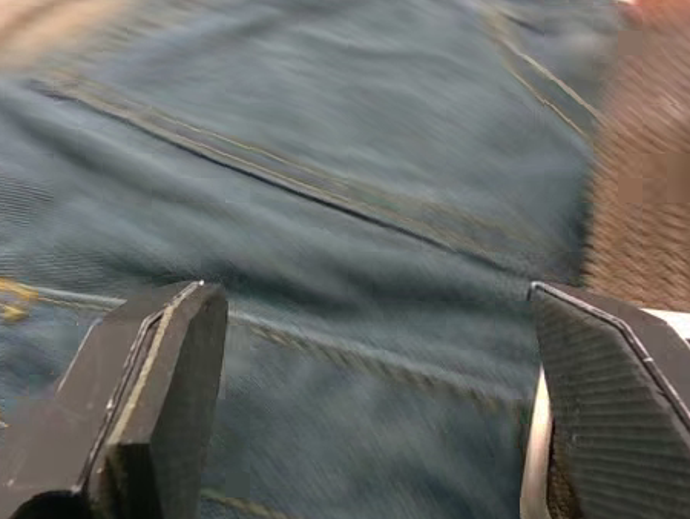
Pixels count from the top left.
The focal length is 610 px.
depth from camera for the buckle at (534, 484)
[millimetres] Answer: 101 millimetres from the camera.
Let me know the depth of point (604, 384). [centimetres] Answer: Approximately 7.3 centimetres.
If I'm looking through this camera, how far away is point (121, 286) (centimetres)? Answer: About 15.0 centimetres from the camera.
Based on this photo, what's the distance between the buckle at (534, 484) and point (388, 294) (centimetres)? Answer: approx 5.8 centimetres
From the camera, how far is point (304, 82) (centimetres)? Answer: 22.6 centimetres from the camera.
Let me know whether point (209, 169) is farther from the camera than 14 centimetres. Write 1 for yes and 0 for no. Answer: 1
